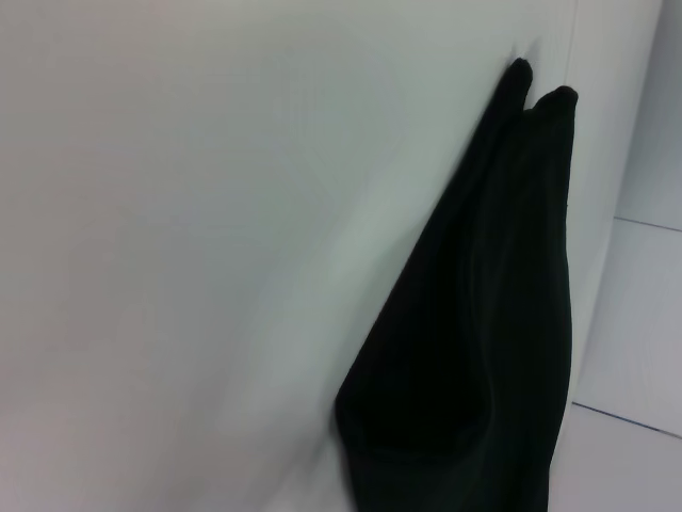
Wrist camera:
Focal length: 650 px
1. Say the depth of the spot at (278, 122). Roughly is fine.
~5 in
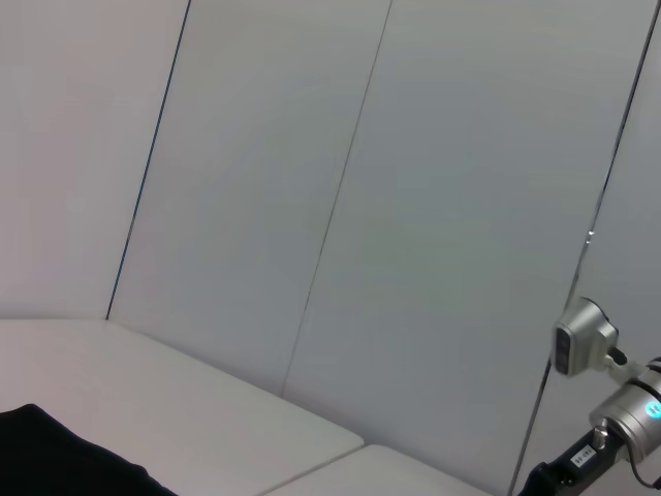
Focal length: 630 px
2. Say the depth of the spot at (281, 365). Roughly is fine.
~40 in
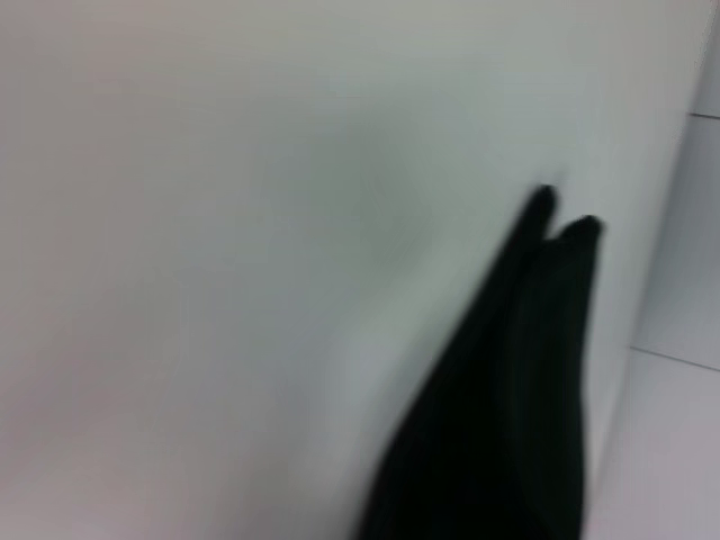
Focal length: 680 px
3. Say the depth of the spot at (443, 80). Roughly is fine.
~7 in
